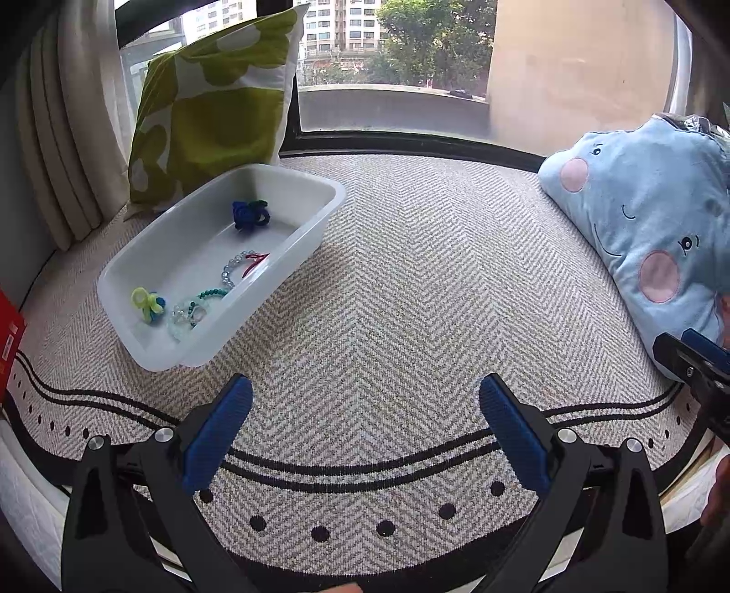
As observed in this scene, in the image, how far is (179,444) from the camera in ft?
0.203

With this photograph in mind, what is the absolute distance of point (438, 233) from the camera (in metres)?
0.369

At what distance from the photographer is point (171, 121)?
32.0cm

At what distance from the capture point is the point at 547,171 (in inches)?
17.19

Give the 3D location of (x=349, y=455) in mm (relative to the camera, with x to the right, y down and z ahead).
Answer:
(-12, 126, 198)

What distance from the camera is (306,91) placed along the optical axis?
0.482 metres

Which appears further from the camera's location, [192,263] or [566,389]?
[192,263]

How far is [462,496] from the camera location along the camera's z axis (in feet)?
0.568

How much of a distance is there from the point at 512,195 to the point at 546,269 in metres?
0.201

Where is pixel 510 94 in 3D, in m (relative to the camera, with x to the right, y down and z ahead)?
(0.345, -0.480, 0.468)

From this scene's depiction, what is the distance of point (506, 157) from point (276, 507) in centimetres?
74.4

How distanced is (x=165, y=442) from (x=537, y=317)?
0.344m

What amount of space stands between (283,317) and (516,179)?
54.2 centimetres

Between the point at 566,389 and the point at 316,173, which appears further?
the point at 316,173

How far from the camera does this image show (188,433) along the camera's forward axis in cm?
6.6

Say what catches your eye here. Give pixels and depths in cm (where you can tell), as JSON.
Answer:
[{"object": "green bead strand", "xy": [210, 292]}, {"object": "white plastic bin", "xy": [137, 256], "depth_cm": 26.5}, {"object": "green patterned cushion", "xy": [210, 105], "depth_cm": 31.6}, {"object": "clear bead bracelet", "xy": [185, 315]}, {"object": "red clip", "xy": [256, 261]}, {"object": "curtain", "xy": [69, 137]}]

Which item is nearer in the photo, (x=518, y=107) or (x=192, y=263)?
(x=192, y=263)

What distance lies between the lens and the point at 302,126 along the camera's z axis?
548 mm
